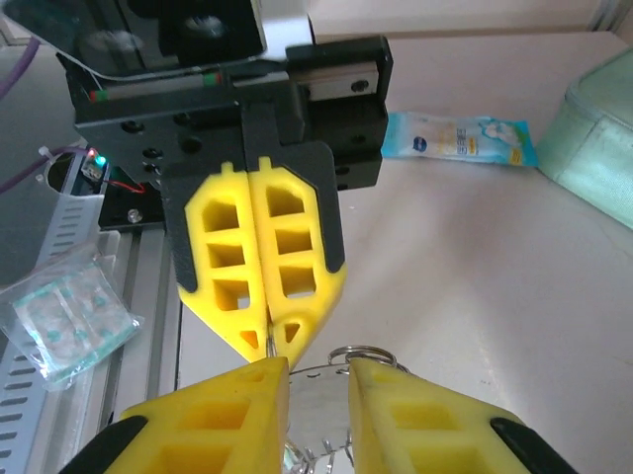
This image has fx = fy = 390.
Q1. From the camera's point of view, is the spot at pixel (565, 122) more than 70 cm away? True or false?
A1. false

Q2. How far away from the viewer does the spot at pixel (361, 244) sit? Reply in plain English.
A2. Roughly 36.8 cm.

Q3. how far away is the spot at pixel (82, 150) from the camera in this shot
Reply in plain English.
A3. The spot at pixel (82, 150) sits about 43.3 cm away.

Q4. Is the spot at pixel (587, 127) less than 84 cm away from where the picture was taken? True or false?
A4. true

Q5. Tell me which of the spot at pixel (424, 363) and the spot at pixel (612, 231) is more distant from the lens. Reply in plain English.
A5. That's the spot at pixel (612, 231).

Q6. What's the camera's distance to the spot at pixel (586, 97)? Reply in plain English.
A6. About 37.4 cm from the camera.

Q7. What is the direct line distance between the spot at pixel (82, 150) and the spot at pixel (565, 122)? Reply in plain English.
A7. Roughly 51.8 cm.

